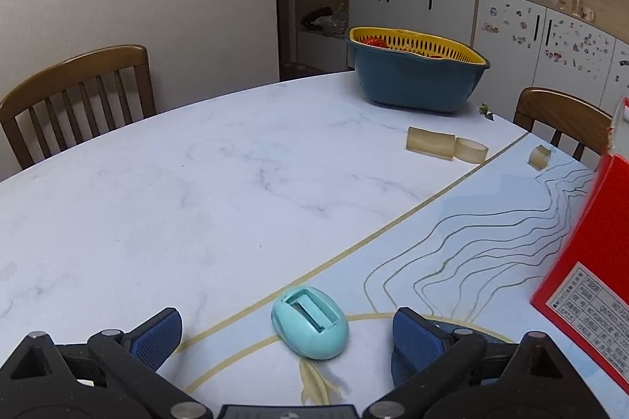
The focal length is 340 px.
the teal egg-shaped holder located at 310,329 how wide
Use a full sentence.
The physical width of the teal egg-shaped holder located at 310,329 comes out to 3.8 cm.
What's the distance to the yellow insert located at 425,44 from the camera position? Use a full sentence.
From the look of it, the yellow insert located at 425,44 is 41.7 cm from the camera.
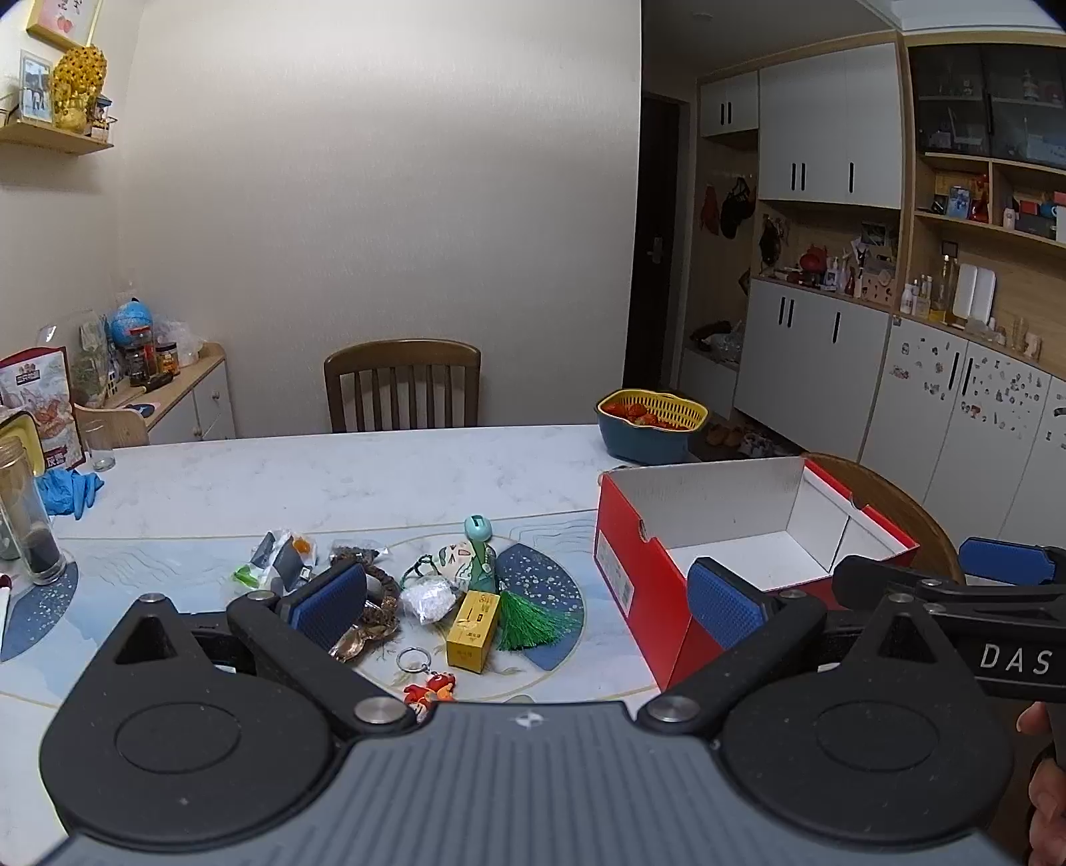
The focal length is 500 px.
What's the distance to the green tassel located at 529,619 from the camera position? Use a full sentence.
From the look of it, the green tassel located at 529,619 is 45.3 cm from the camera.
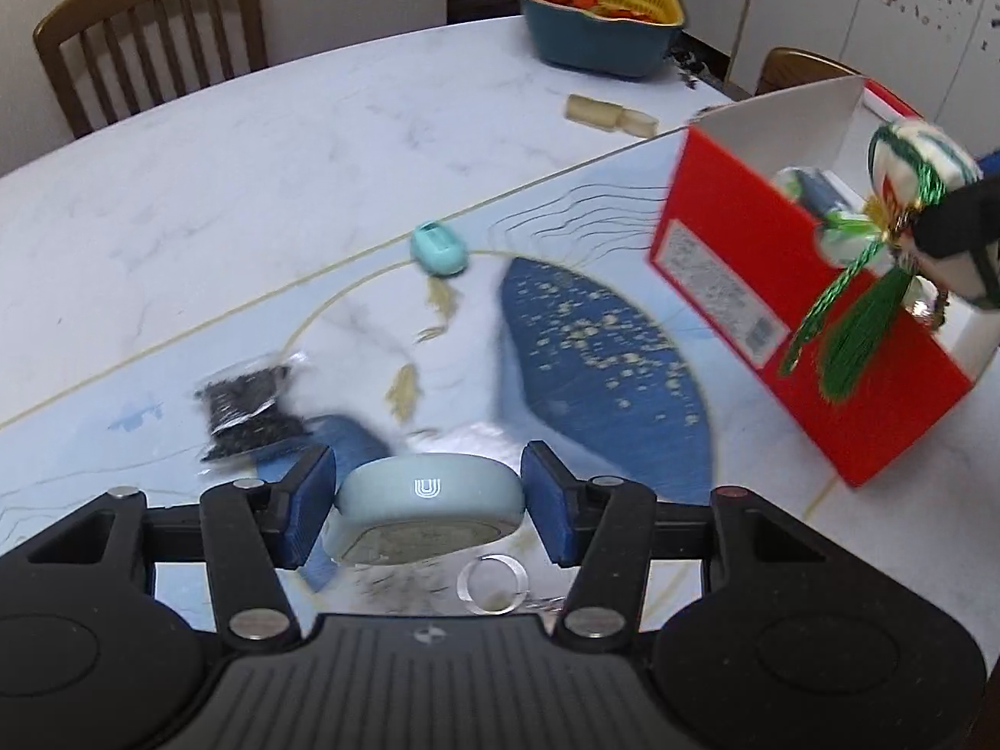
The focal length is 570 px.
What's the distance to the red box located at 741,268 from the camera position? Use a full sentence.
From the look of it, the red box located at 741,268 is 28.9 cm from the camera.
